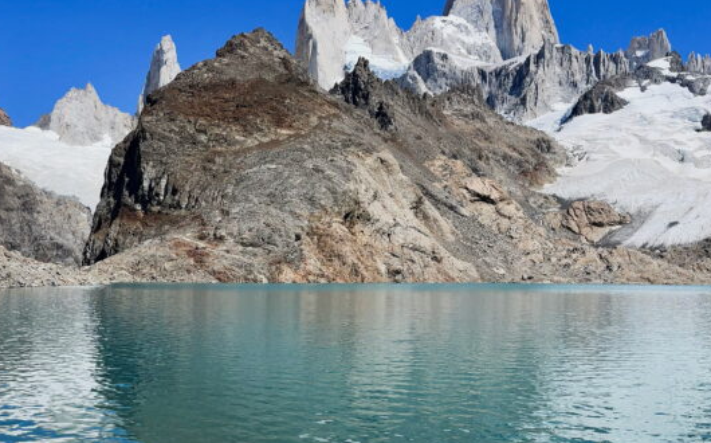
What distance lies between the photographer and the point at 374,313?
47304 millimetres

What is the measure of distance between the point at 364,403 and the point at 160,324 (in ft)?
74.1

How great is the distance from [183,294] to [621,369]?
169 ft

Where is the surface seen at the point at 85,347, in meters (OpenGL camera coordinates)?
(-9.83, -4.69, -29.08)

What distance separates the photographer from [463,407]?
1788 cm

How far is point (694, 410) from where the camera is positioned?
17529 mm

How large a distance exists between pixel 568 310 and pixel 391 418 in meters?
40.1

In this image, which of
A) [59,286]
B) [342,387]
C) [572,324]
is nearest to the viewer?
[342,387]

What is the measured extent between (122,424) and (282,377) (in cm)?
650

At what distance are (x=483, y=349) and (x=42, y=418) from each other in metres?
16.6

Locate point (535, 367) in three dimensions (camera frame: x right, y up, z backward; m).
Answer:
(5.92, -4.78, -24.36)

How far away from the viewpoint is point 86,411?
58.3 feet

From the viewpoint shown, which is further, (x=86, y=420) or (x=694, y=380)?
(x=694, y=380)

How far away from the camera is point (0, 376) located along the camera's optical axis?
72.9 feet

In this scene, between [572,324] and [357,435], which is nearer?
[357,435]

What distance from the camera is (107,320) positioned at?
40.7 meters

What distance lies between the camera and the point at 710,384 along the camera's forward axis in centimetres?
2104

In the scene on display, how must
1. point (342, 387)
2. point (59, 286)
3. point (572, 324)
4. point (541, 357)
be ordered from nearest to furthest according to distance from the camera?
point (342, 387)
point (541, 357)
point (572, 324)
point (59, 286)

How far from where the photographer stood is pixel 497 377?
22156mm

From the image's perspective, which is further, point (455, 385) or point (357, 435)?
point (455, 385)

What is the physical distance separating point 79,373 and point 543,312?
3612 cm

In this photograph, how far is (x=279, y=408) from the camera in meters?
17.9

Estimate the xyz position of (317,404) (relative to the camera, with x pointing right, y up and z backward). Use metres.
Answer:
(-0.90, -4.43, -18.36)
